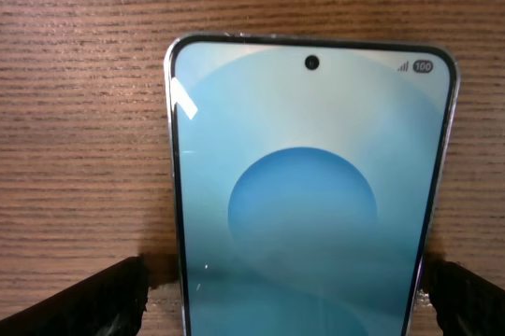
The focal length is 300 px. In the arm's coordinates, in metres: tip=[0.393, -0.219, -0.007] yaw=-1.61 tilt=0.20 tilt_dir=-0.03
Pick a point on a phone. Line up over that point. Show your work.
Phone: pixel (297, 313)
Spot straight below the gripper: (290, 276)
Error right in the picture ~ 0.002 m
Error up in the picture ~ -0.009 m
Picture right, in the arm's axes = (cos(yaw), sin(yaw)) = (cos(-1.61), sin(-1.61)) = (-0.039, -0.999)
Picture up, in the arm's axes = (-sin(yaw), cos(yaw)) = (0.999, -0.039)
Move = error right * picture right + error up * picture up = 0.002 * (-0.039, -0.999) + (-0.009) * (0.999, -0.039) = (-0.009, -0.002) m
New position = tip + move = (0.393, -0.219) + (-0.009, -0.002) = (0.384, -0.221) m
Length of the move = sqrt((-0.009)**2 + (-0.002)**2) = 0.009 m
Lined up before moving (within 0.02 m)? 0.009 < 0.02, so yes
